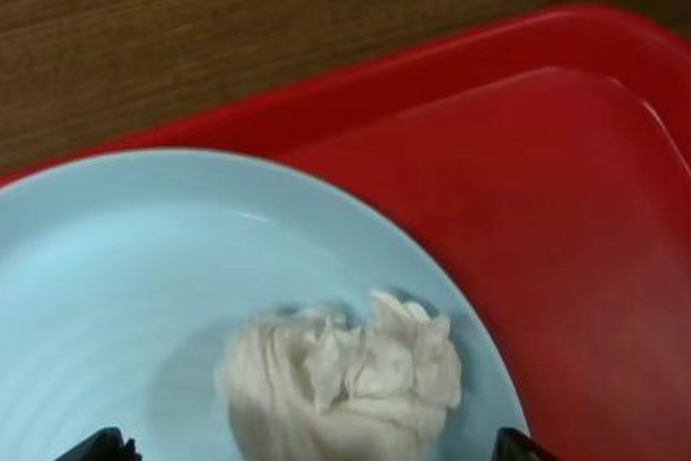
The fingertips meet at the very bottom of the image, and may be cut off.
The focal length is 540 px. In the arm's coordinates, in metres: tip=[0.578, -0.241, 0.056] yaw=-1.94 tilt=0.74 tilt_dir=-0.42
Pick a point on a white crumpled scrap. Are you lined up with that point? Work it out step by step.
White crumpled scrap: pixel (338, 399)
Going straight down, the gripper lands at: (301, 443)
Error right in the image ~ 0.010 m
Error up in the image ~ 0.013 m
Image right, in the arm's axes = (cos(yaw), sin(yaw)) = (cos(-1.94), sin(-1.94)) = (-0.361, -0.933)
Image up, in the arm's axes = (-sin(yaw), cos(yaw)) = (0.933, -0.361)
Move = error right * image right + error up * image up = 0.010 * (-0.361, -0.933) + 0.013 * (0.933, -0.361) = (0.009, -0.014) m
Goal = tip + move = (0.578, -0.241) + (0.009, -0.014) = (0.587, -0.255) m
Length of the move = sqrt(0.009**2 + (-0.014)**2) = 0.017 m
Lined up (within 0.02 m)? 0.017 < 0.02, so yes
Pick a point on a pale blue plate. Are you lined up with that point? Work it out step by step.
Pale blue plate: pixel (69, 332)
Going straight down, the gripper lands at: (301, 443)
Error right in the image ~ -0.067 m
Error up in the image ~ 0.030 m
Image right, in the arm's axes = (cos(yaw), sin(yaw)) = (cos(-1.94), sin(-1.94)) = (-0.361, -0.933)
Image up, in the arm's axes = (-sin(yaw), cos(yaw)) = (0.933, -0.361)
Move = error right * image right + error up * image up = -0.067 * (-0.361, -0.933) + 0.030 * (0.933, -0.361) = (0.052, 0.052) m
Goal = tip + move = (0.578, -0.241) + (0.052, 0.052) = (0.630, -0.189) m
Length of the move = sqrt(0.052**2 + 0.052**2) = 0.074 m
Lined up (within 0.02 m)? 0.074 >= 0.02, so no
